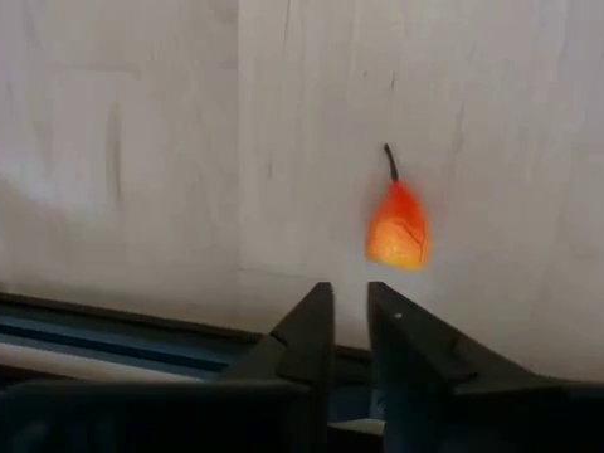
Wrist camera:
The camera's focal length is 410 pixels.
Please estimate how far the longer orange-red fruit at pixel (398, 240) lies ahead of the gripper tips along its pointing axis. Report lengths in m.
0.054
In this picture, the longer orange-red fruit at pixel (398, 240) is left of the gripper or right?
right
